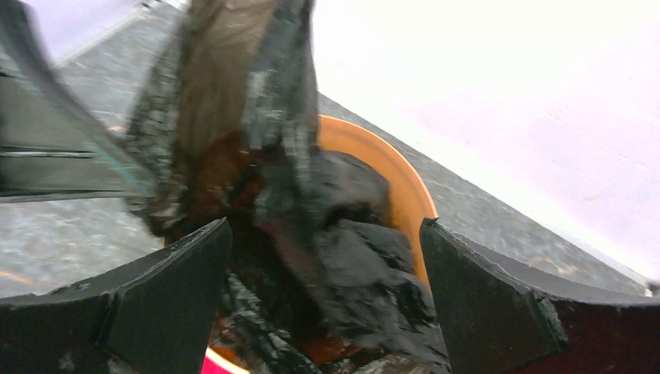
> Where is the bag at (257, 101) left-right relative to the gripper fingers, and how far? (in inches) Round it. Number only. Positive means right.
-1
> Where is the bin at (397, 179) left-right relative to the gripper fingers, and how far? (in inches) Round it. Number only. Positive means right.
+3
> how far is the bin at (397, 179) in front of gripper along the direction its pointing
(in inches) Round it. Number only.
6
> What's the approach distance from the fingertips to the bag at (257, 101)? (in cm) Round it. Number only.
4
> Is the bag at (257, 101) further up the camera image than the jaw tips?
yes
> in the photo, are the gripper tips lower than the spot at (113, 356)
no
